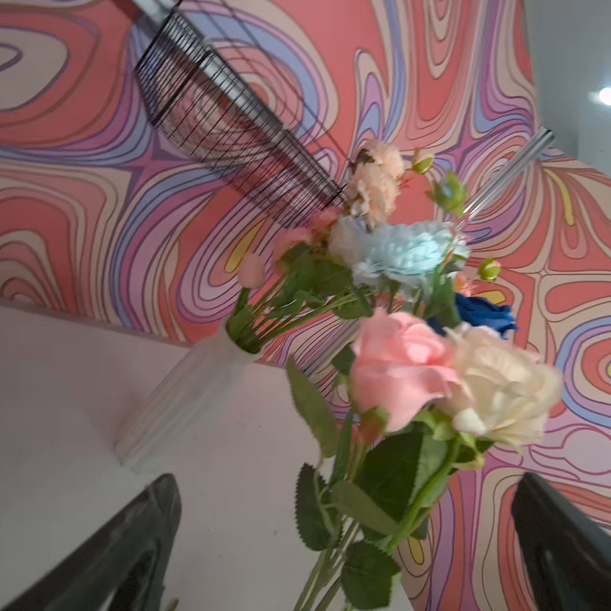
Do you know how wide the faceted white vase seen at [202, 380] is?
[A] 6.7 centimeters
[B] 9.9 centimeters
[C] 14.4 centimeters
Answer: A
